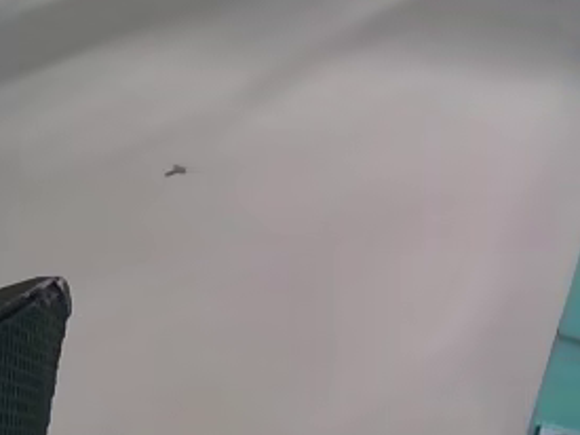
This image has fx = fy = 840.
the surface at (566, 349) vs the surface at (363, 28) closest: The surface at (566, 349)
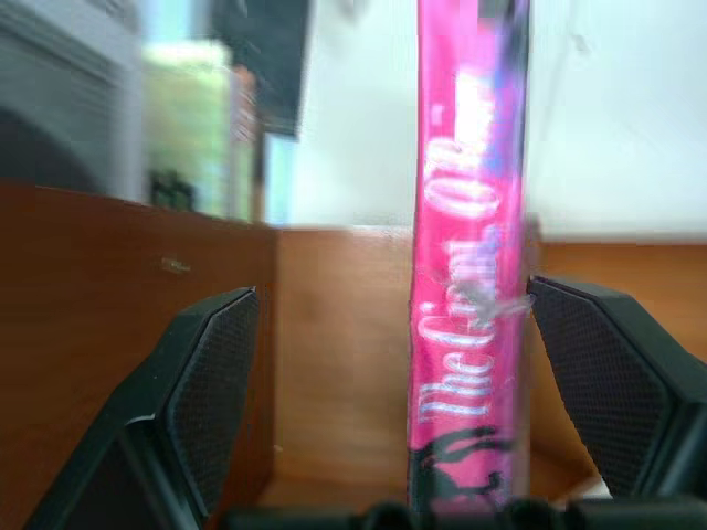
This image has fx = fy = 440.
the surface at (663, 382) vs the surface at (420, 245) closest: The surface at (663, 382)
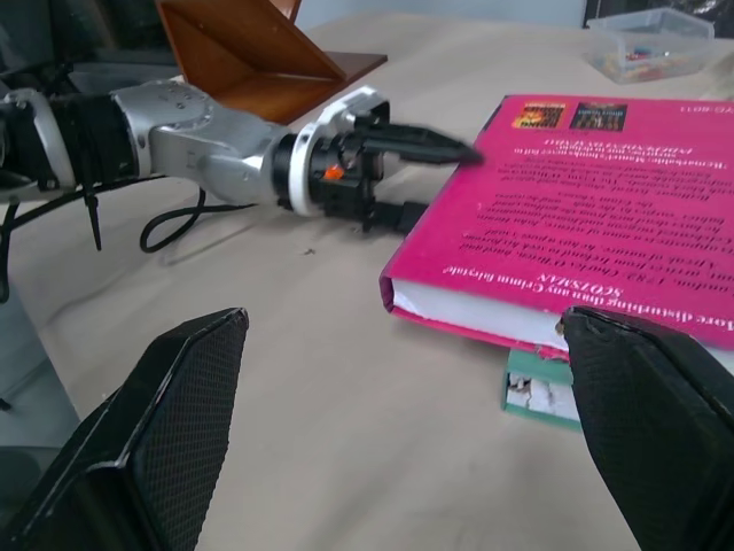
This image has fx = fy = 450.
the surface at (217, 43) vs the surface at (491, 467) closest: The surface at (491, 467)
